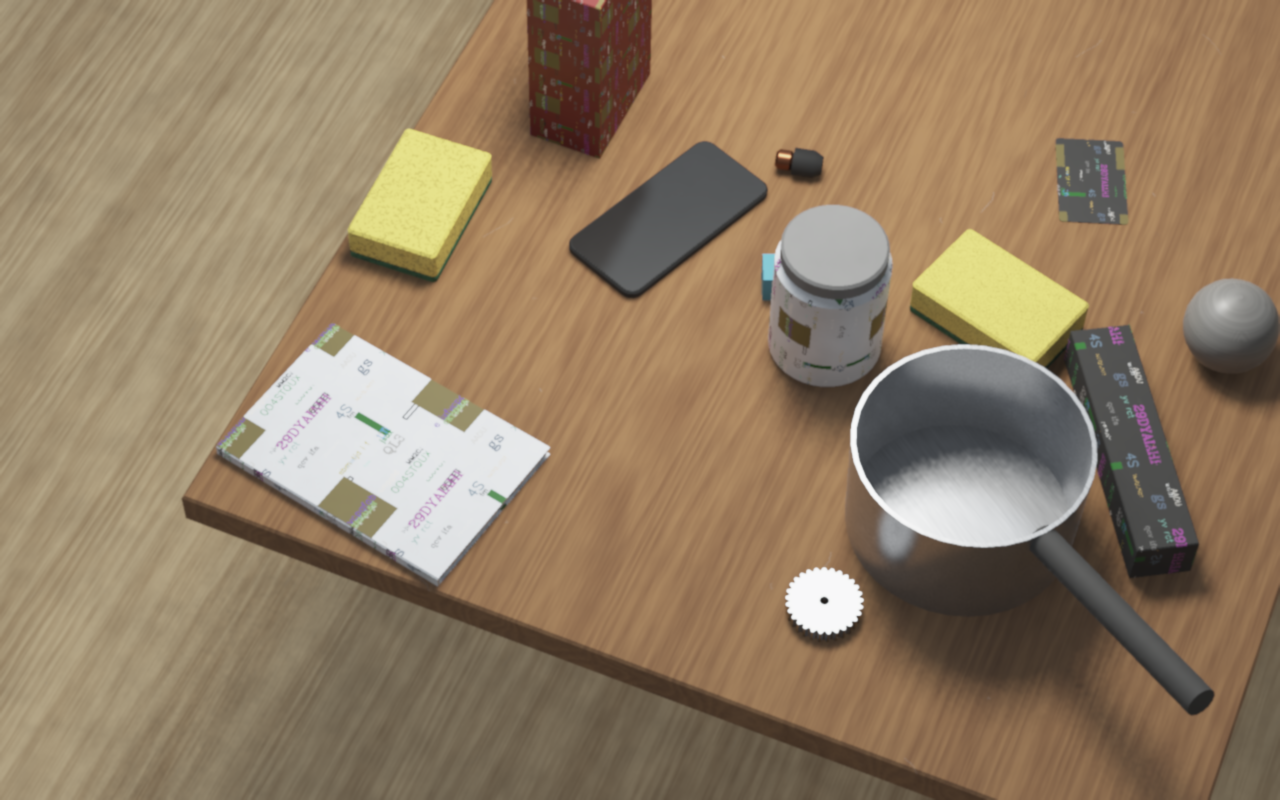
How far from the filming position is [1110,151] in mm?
2165

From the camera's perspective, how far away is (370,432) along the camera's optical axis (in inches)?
78.19

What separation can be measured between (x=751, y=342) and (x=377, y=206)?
30.5 cm

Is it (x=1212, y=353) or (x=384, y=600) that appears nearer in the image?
(x=1212, y=353)

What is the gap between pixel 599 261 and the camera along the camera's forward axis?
2083 mm

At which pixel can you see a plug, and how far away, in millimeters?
(800, 162), 2129 millimeters

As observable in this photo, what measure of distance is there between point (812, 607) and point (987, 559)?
0.434 feet

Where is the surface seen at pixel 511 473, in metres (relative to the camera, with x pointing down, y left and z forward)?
(0.053, 0.093, 1.967)

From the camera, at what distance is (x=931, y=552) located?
1.853 meters

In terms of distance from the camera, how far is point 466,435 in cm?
198.6

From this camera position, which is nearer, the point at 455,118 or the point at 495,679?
the point at 455,118

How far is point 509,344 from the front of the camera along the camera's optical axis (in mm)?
2046

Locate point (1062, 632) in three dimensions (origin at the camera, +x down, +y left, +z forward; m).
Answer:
(0.163, -0.296, 1.906)

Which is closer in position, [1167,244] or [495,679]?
[1167,244]

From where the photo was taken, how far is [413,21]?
3.205m

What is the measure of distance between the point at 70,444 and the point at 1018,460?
4.019 ft

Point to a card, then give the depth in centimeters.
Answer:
[1091, 181], 214.6 centimeters

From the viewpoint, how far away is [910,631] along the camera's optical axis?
1.905 metres

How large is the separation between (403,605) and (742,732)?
366mm
